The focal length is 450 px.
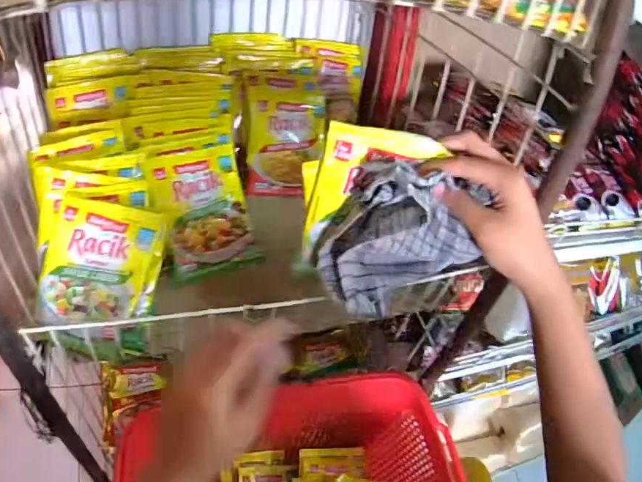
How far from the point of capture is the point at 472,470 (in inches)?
23.91

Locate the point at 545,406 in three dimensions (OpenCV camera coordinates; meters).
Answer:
(0.200, 0.128, 0.332)

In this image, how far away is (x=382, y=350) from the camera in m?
0.72

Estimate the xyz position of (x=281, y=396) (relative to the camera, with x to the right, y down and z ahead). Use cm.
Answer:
(-5.3, 23.0, 64.4)

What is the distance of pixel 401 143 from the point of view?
1.061 ft

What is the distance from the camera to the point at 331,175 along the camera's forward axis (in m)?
0.33

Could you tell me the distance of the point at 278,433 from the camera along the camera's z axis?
2.088ft

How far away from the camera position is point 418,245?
0.36m

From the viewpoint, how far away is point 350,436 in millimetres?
628

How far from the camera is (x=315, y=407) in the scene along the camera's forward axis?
2.068ft

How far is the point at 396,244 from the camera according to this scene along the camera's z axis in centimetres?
35.8
